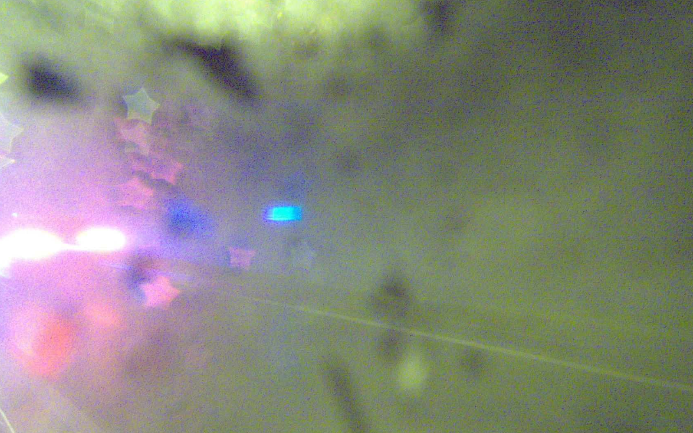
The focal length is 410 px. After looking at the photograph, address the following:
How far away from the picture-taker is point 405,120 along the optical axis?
6.97 metres

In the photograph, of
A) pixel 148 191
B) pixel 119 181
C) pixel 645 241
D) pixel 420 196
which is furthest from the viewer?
pixel 119 181

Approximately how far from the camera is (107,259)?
23.1 feet

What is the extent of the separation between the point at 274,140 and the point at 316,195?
1.70 meters

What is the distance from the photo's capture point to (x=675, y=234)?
4.91 m

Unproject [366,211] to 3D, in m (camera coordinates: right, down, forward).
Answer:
(0.36, -0.09, 7.56)

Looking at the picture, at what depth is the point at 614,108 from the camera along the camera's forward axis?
5.23 metres

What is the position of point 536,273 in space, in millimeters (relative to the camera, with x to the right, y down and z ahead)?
(2555, 742, 5696)

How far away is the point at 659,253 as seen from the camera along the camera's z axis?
498cm

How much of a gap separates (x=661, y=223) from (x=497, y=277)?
78.3 inches

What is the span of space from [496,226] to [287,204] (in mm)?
4494

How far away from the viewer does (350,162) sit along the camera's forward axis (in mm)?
7784

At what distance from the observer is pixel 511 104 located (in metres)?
5.99

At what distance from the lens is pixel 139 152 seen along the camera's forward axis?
506 inches

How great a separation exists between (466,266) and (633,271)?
2017 mm

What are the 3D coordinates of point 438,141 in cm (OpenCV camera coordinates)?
(147, -118, 666)

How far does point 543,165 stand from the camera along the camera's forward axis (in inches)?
226

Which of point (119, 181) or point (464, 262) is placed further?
point (119, 181)

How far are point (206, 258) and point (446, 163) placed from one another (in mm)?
6764

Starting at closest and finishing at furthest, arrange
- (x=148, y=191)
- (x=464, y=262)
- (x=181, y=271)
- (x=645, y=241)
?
(x=645, y=241) < (x=464, y=262) < (x=181, y=271) < (x=148, y=191)

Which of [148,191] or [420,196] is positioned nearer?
[420,196]

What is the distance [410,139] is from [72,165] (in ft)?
52.8

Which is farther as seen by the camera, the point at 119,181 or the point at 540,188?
the point at 119,181
